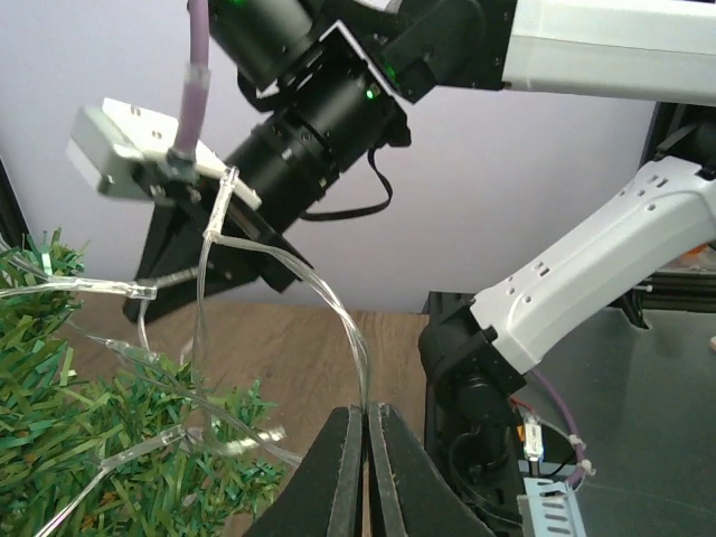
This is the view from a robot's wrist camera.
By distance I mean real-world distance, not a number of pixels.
- I'm wondering how far pixel (x=366, y=55) is from pixel (x=418, y=449).
- Roughly 22.8 centimeters
- i need the depth for pixel (x=418, y=449)
- Roughly 7.2 centimeters
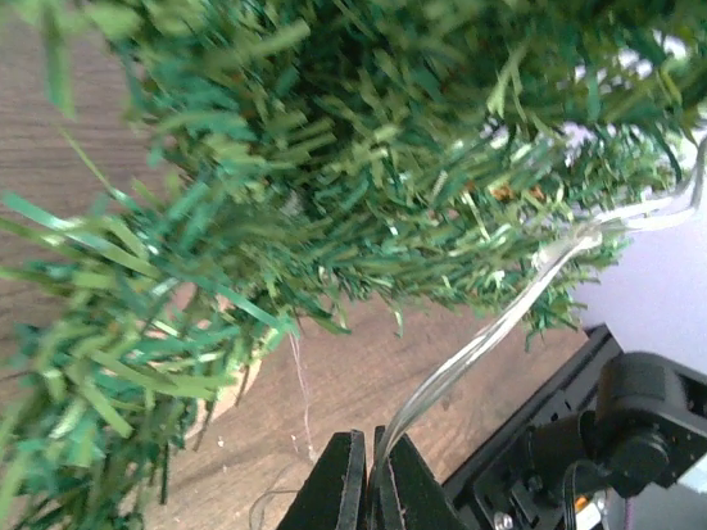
- I'm wondering how far pixel (x=474, y=190) is from pixel (x=474, y=452).
- Roughly 32.0 centimeters
- i need the depth for pixel (x=474, y=190)
- Roughly 15.3 centimeters
